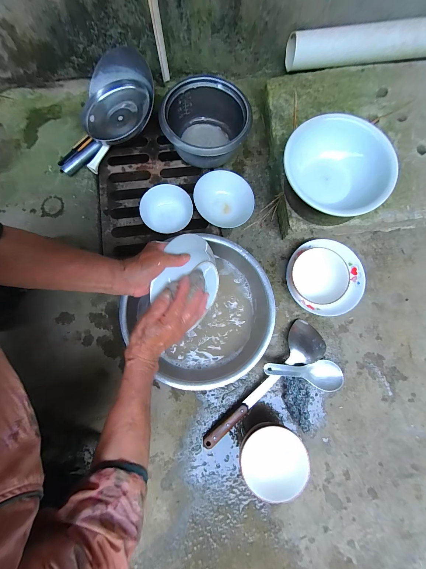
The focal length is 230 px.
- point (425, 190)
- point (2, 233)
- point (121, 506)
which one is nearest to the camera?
point (121, 506)

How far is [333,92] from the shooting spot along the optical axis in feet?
2.022

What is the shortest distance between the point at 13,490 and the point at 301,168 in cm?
67.0

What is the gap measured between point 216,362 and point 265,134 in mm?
636

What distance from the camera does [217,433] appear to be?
505 millimetres

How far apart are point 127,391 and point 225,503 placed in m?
0.390

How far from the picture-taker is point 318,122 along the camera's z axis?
0.482 meters

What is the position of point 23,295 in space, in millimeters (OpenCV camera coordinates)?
(-436, 26, 532)

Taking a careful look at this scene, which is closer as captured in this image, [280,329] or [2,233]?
[2,233]

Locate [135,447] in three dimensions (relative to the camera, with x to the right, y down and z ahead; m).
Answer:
(-0.098, 0.204, 0.289)

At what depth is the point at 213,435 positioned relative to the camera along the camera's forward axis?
50.5cm

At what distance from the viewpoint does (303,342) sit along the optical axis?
54.3cm

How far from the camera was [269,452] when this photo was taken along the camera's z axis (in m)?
0.446

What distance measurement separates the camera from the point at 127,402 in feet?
1.008

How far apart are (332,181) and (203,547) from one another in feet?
2.703

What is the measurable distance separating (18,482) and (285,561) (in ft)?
1.900

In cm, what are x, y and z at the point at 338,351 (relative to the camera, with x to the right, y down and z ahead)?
(30.2, 16.1, 55.8)

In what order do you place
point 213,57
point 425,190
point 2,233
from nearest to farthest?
1. point 2,233
2. point 425,190
3. point 213,57

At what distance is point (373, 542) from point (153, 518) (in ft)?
1.523

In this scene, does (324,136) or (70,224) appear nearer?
(324,136)

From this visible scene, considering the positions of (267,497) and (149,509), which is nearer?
(267,497)

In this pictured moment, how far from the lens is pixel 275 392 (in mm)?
537

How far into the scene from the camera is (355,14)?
570 millimetres
